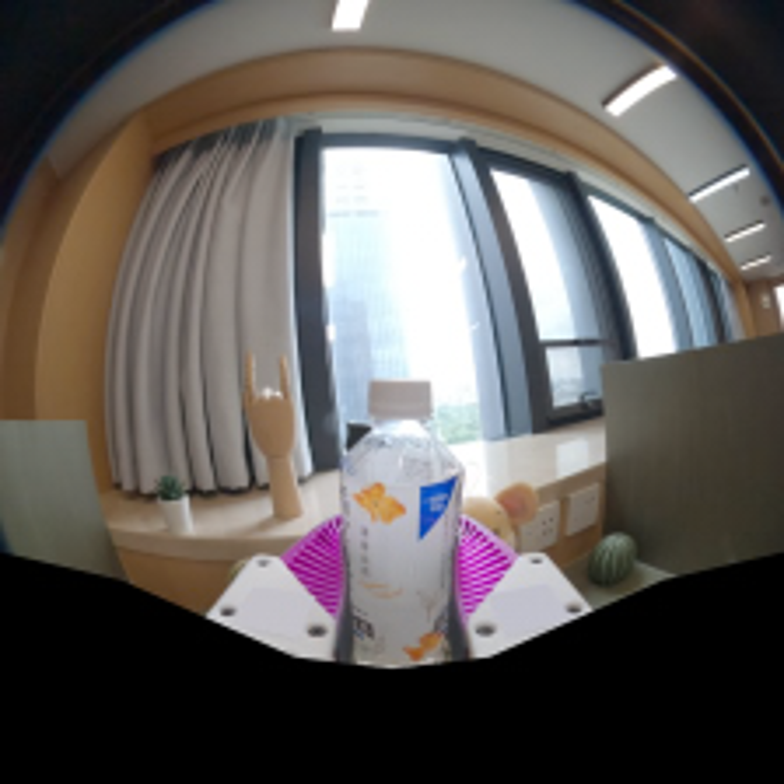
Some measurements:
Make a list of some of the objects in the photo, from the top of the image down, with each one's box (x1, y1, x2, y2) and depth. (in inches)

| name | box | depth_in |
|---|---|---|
| gray curtain | [105, 119, 312, 494] | 25.9 |
| wooden hand model | [245, 354, 301, 518] | 18.9 |
| small potted plant | [158, 476, 192, 532] | 14.6 |
| plush toy | [462, 483, 539, 546] | 14.6 |
| green striped watermelon | [588, 532, 637, 584] | 13.8 |

